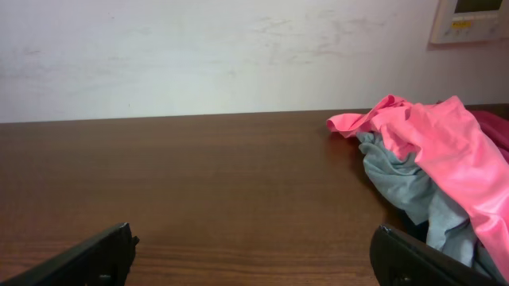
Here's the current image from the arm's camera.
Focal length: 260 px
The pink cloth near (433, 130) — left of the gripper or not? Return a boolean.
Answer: false
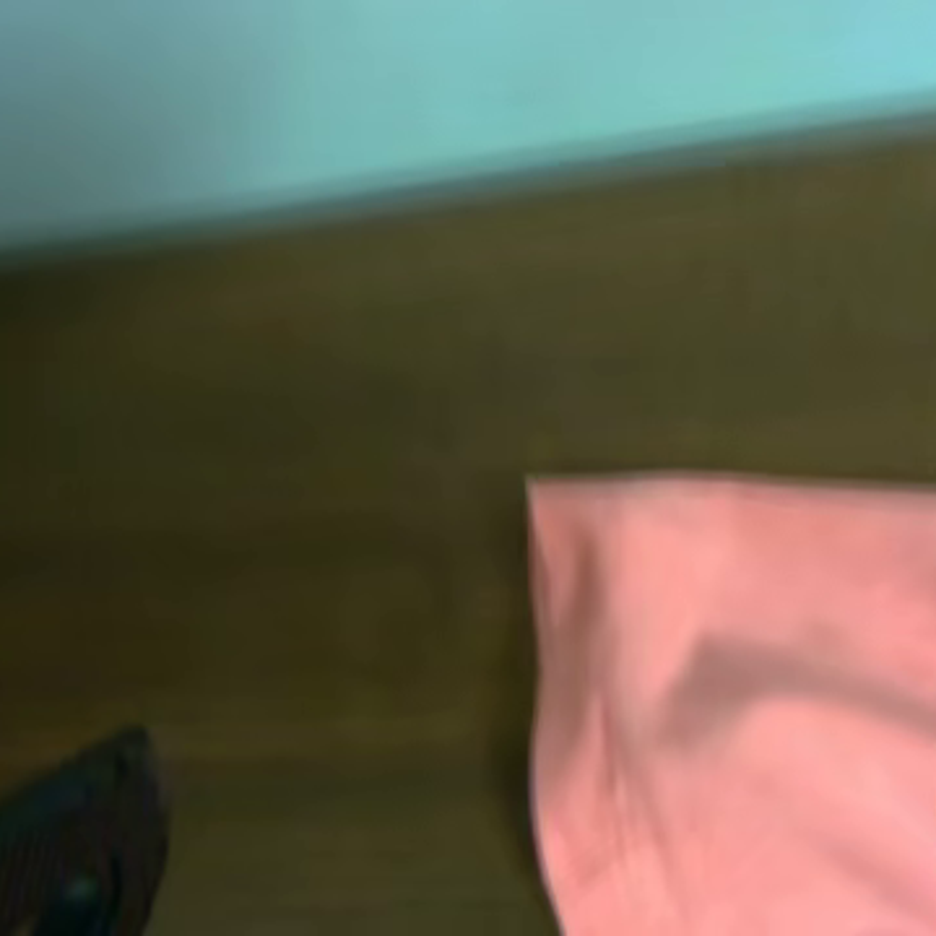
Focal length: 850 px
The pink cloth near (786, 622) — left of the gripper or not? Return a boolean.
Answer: false
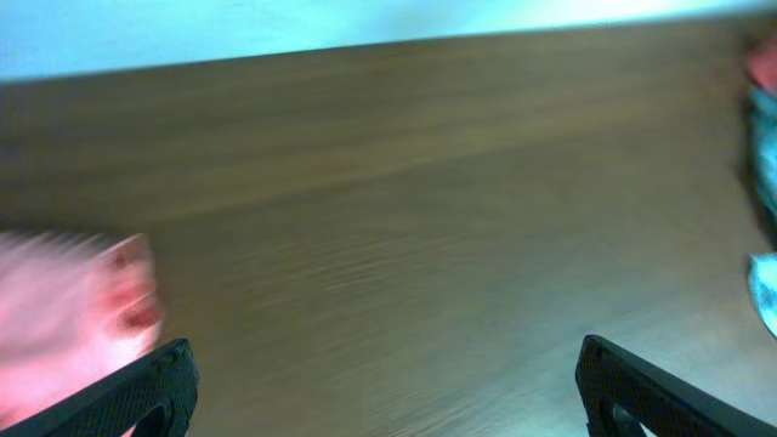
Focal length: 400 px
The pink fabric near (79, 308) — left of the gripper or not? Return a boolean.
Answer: true
